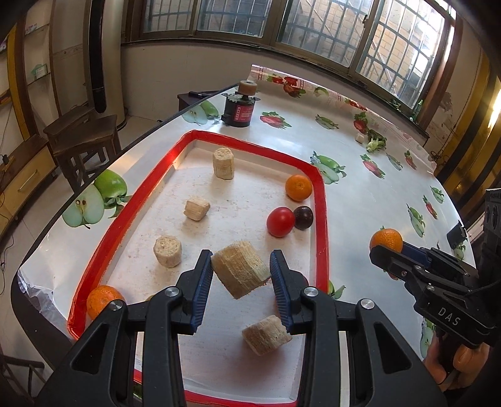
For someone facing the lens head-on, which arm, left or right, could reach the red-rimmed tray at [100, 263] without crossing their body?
right

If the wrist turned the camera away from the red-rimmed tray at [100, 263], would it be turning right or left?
right

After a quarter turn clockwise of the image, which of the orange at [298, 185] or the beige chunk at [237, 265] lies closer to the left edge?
the beige chunk

